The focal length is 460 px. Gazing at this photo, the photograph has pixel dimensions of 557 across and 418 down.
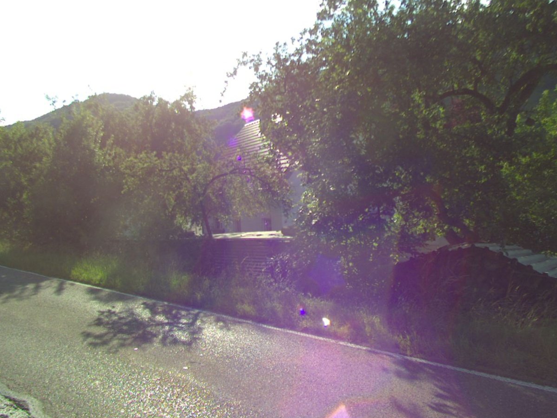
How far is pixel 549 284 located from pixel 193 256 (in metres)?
7.43

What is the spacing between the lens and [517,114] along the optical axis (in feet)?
30.6

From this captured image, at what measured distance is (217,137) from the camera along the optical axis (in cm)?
2077

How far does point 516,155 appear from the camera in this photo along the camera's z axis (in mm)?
6566

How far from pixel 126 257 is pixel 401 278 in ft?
25.9

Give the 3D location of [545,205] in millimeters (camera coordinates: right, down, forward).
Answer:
(4678, -54, 8437)

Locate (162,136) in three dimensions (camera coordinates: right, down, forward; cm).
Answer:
(-486, -296, 1912)

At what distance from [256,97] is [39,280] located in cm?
569

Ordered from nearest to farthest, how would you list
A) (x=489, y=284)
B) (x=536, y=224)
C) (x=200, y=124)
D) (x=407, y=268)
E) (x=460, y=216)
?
1. (x=489, y=284)
2. (x=407, y=268)
3. (x=536, y=224)
4. (x=460, y=216)
5. (x=200, y=124)

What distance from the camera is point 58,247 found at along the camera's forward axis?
13726 mm

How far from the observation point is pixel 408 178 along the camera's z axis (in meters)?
8.39

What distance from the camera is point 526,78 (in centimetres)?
1054

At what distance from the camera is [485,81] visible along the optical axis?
30.1 feet

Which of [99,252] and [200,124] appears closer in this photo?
[99,252]

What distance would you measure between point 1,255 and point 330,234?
9.81 metres

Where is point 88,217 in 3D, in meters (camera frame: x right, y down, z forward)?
(-6.24, 0.27, 14.91)

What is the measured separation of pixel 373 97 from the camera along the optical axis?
23.0 feet

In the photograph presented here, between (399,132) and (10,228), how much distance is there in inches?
838

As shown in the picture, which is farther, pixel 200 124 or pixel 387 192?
pixel 200 124

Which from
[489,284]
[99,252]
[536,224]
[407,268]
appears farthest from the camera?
[99,252]

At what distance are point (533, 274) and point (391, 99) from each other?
322 cm

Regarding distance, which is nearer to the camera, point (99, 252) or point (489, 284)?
point (489, 284)

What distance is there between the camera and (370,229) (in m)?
8.15
